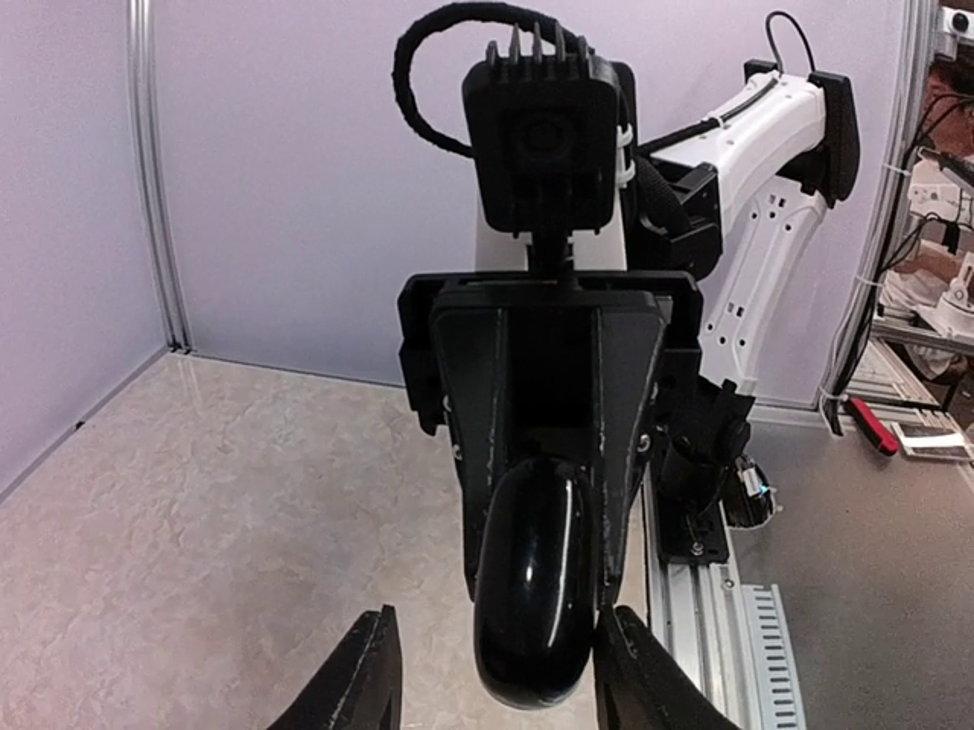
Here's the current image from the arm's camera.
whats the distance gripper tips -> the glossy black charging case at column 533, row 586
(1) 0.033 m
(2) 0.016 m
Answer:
2
